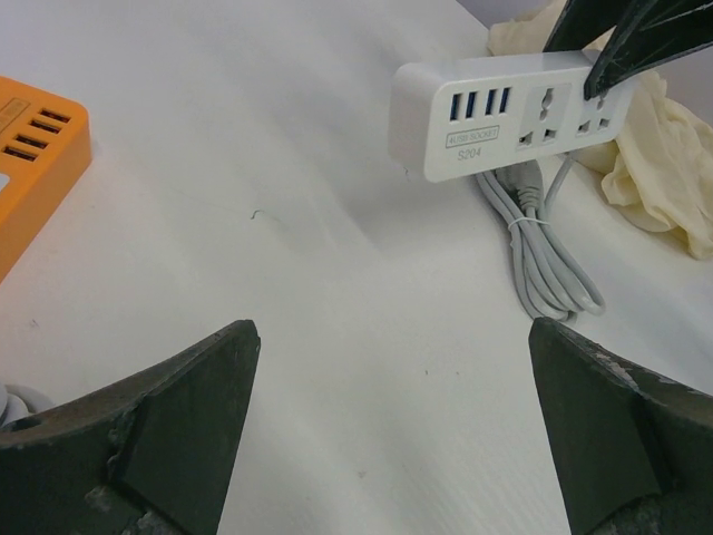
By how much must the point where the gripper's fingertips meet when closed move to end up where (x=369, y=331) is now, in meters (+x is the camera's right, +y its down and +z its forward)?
(-0.004, 0.017, 0.122)

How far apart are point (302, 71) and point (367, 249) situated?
191 mm

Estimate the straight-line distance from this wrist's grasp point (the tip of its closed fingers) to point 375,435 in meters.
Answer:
0.10

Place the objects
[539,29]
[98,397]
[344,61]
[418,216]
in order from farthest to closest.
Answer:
1. [539,29]
2. [344,61]
3. [418,216]
4. [98,397]

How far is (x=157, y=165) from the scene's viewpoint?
0.952 ft

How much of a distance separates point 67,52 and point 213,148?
0.11 metres

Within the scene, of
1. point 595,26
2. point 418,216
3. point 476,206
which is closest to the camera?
point 595,26

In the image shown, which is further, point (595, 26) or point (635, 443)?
point (595, 26)

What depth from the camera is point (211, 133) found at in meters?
0.32

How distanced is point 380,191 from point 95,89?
0.19m

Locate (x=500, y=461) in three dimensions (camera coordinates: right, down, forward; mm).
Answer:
(77, 103, 248)

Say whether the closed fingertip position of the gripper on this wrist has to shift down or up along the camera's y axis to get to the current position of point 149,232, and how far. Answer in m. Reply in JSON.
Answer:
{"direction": "up", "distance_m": 0.037}

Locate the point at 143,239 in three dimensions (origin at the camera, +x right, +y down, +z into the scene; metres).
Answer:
(-0.108, -0.014, 0.256)

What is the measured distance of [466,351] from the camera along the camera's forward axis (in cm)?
28.7

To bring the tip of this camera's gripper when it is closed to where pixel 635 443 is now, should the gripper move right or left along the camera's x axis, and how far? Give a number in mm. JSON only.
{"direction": "right", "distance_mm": 37}

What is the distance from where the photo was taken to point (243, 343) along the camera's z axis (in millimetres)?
137

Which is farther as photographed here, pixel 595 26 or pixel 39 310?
pixel 595 26

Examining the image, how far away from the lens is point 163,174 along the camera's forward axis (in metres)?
0.29

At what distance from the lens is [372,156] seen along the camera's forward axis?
1.229 ft

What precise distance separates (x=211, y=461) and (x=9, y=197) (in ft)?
0.54

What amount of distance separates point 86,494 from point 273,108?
13.06 inches

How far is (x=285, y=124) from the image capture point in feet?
1.18

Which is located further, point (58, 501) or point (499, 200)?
point (499, 200)

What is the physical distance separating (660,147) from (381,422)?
0.41 meters

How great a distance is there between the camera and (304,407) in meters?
0.23

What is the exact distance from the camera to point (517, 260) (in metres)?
0.36

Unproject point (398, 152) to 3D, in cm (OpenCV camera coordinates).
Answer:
(2.1, -5.6, 23.2)
